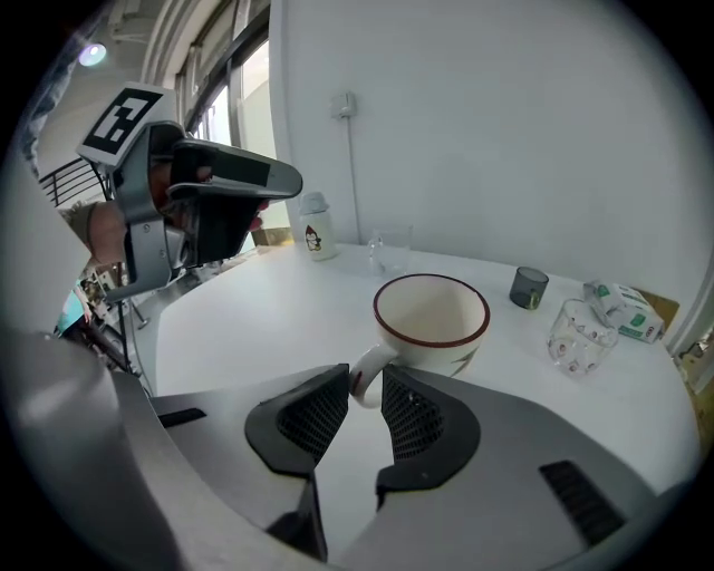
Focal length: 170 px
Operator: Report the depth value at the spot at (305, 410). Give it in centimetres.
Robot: 6.3
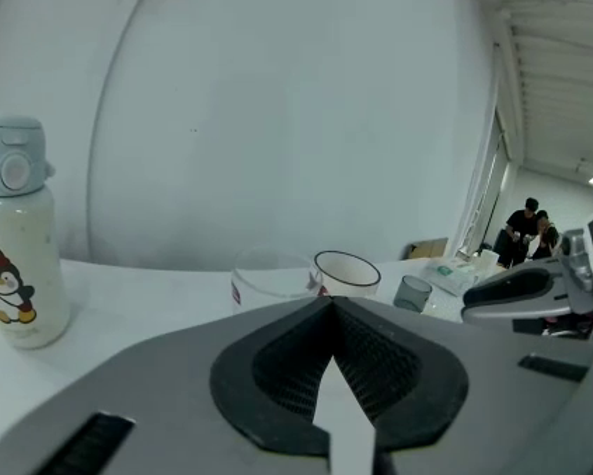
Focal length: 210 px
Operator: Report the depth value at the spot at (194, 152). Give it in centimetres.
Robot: 34.7
